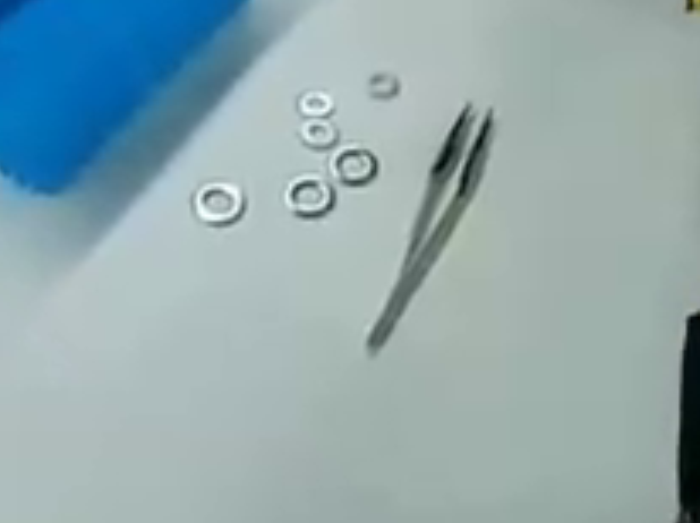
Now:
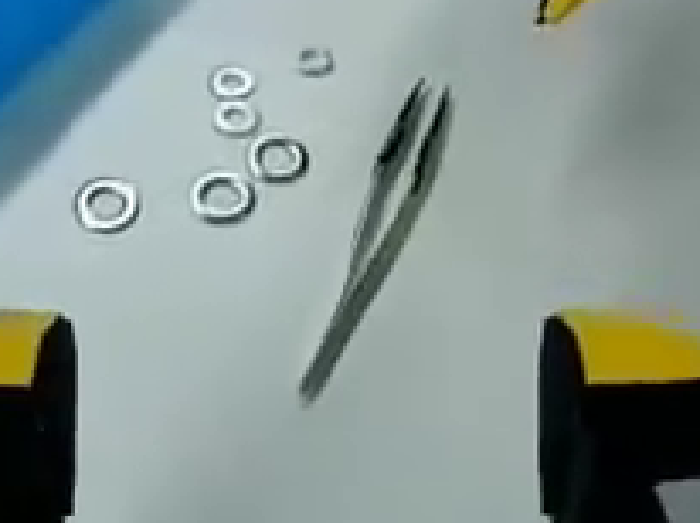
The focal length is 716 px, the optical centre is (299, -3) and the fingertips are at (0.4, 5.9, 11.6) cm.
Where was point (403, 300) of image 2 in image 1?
[456, 283]
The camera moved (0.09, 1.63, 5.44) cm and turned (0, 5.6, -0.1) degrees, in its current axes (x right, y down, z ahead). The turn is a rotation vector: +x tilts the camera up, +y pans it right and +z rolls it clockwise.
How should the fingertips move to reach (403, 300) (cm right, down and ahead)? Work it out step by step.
Match in image 1: (456, 283)
Lens distortion: too large to triangulate
Estimated depth ≈ 18.5 cm
Right of the camera ≈ 2.9 cm
Down from the camera ≈ 8.4 cm
From the fingertips = (right, down, depth) − fingertips = (2.9, 8.4, 18.5) − (0.4, 5.9, 11.6) = (2.5, 2.5, 6.9) cm
Would the fingertips close on that exact spot? no
